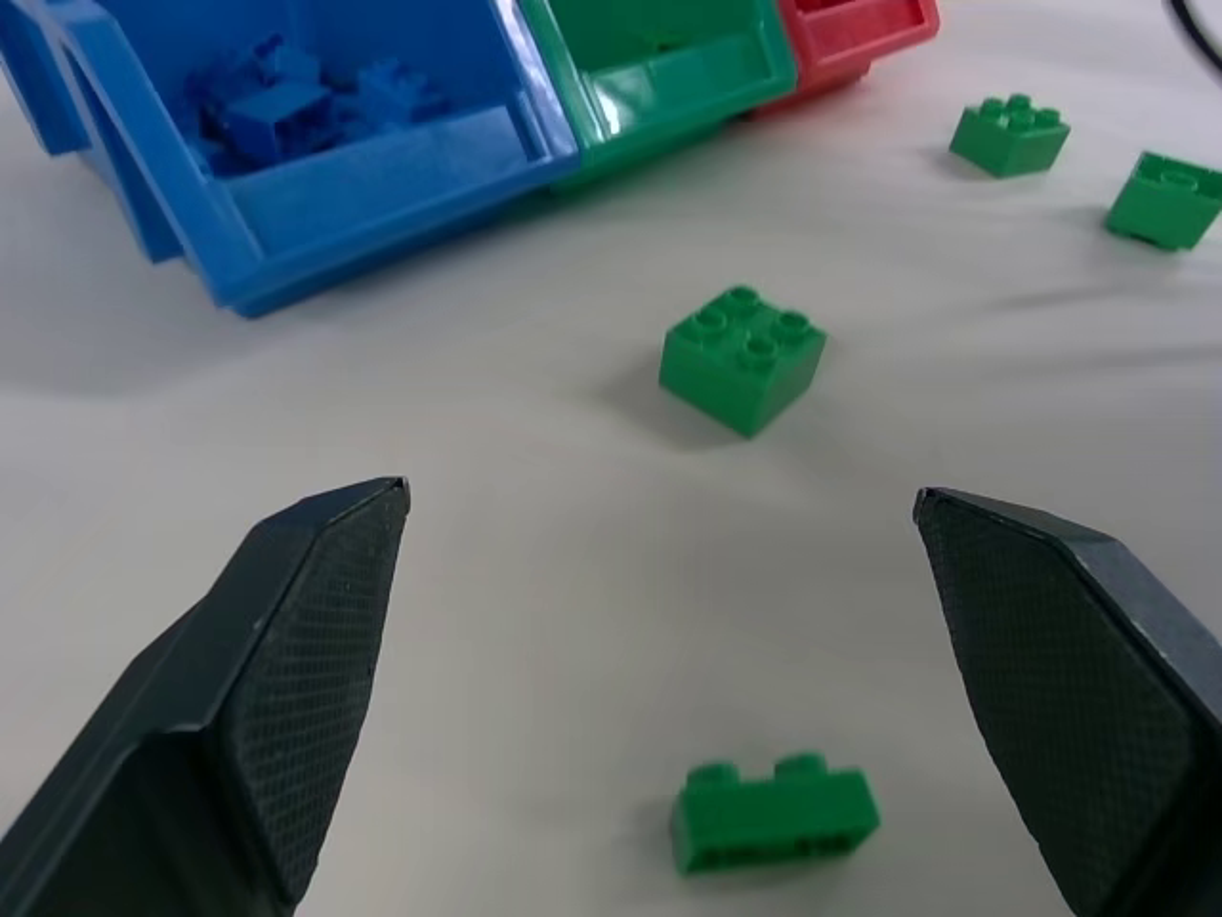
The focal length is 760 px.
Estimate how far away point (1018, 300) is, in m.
0.250
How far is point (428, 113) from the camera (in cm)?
26.3
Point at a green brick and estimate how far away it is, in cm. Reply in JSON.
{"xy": [1169, 205], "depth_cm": 27.9}
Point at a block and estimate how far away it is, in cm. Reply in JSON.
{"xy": [739, 358], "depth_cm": 19.5}
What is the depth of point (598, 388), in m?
0.210
